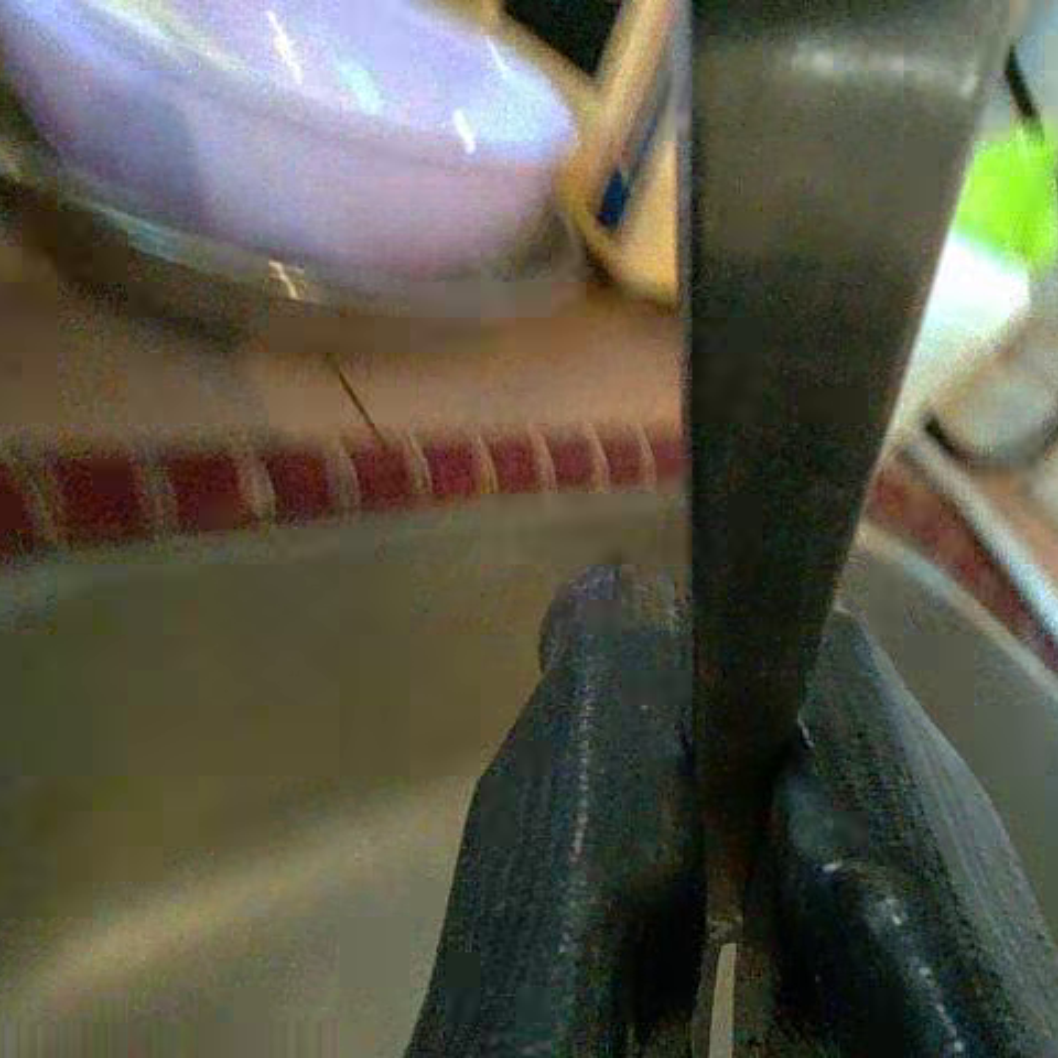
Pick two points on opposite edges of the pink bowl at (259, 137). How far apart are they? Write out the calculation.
True size ≈ 12.0 cm
Endpoints: (45, 137), (571, 137)
Apparent size = 571 - 45 = 526 px
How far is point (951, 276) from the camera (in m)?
0.270
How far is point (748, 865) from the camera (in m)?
0.070
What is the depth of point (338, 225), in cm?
19.4
